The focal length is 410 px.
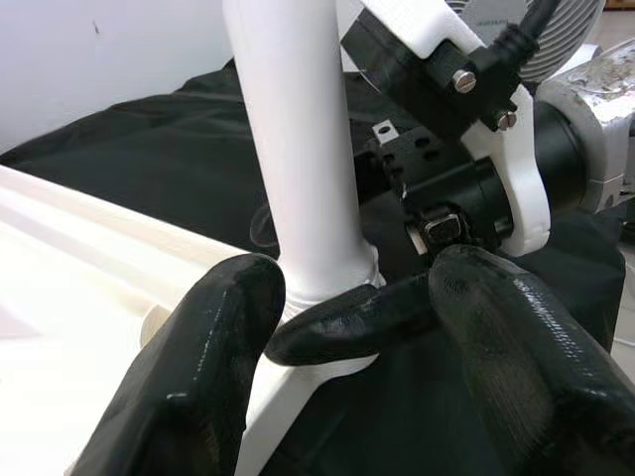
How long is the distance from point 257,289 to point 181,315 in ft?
0.057

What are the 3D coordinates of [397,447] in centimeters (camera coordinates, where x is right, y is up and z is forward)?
(3.6, -9.7, 18.3)

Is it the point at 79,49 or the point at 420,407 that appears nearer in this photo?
the point at 420,407

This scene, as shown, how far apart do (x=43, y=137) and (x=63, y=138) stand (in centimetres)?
2.2

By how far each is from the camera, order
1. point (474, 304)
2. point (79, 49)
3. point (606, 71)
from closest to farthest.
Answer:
point (474, 304)
point (606, 71)
point (79, 49)

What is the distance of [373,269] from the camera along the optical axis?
197mm

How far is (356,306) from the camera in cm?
14.4

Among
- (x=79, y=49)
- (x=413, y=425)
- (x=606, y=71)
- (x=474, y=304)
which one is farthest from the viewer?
(x=79, y=49)

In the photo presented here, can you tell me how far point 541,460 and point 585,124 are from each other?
12.5 cm

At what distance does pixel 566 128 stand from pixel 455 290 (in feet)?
0.329

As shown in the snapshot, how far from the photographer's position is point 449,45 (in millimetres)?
110

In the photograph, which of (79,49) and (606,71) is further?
(79,49)

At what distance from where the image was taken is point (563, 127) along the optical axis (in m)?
0.146

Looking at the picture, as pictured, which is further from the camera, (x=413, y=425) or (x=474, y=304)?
(x=413, y=425)

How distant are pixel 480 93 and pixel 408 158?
4.7cm

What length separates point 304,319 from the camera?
0.151 m

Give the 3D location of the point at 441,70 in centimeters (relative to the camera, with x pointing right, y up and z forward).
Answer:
(3.4, 4.6, 11.1)

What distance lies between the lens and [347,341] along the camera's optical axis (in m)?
0.143

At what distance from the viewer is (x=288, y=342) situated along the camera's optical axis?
0.153 metres

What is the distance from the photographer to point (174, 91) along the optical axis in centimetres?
60.5

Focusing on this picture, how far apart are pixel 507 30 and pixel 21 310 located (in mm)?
290

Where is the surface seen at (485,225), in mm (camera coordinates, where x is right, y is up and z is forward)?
(61, 4, 147)

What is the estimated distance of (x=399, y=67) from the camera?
113 mm
